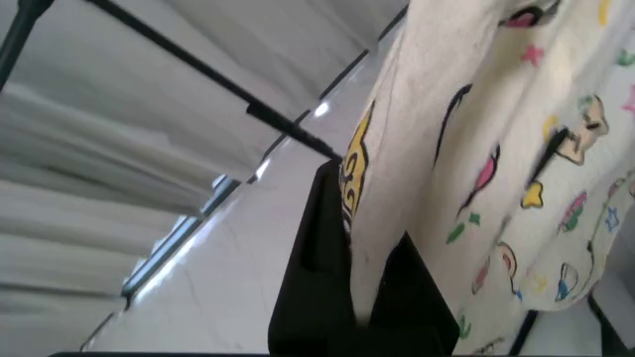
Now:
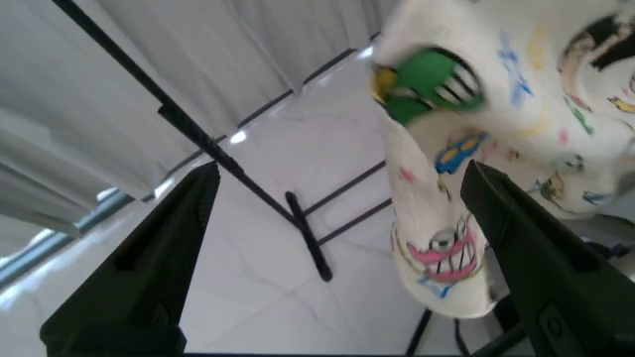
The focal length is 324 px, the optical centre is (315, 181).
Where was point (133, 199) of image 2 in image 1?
[240, 182]
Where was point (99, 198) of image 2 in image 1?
[214, 186]
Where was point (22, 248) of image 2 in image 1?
[168, 232]
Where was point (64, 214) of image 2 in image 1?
[192, 203]
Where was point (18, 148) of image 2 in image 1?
[148, 154]
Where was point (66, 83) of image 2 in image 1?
[170, 93]
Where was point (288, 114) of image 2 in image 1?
[367, 76]
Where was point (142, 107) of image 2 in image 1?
[232, 100]
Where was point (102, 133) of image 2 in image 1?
[205, 130]
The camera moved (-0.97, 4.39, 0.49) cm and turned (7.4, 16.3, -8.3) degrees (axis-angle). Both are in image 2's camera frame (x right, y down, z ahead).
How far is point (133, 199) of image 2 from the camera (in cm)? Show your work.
Match in image 1: (240, 182)
Lens distortion: small
Without the rotation = (240, 182) rotated by (-7.4, -16.3, 8.3) degrees = (130, 207)
Shift in y = 207 - 199 = 8 px, too small to triangulate
Depth by eye ≈ 167.7 cm
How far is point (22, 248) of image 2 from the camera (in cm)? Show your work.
Match in image 1: (168, 232)
Lens distortion: small
Without the rotation = (168, 232) rotated by (-7.4, -16.3, 8.3) degrees = (18, 257)
Shift in y = 257 - 248 = 9 px, too small to triangulate
Depth by eye ≈ 163.5 cm
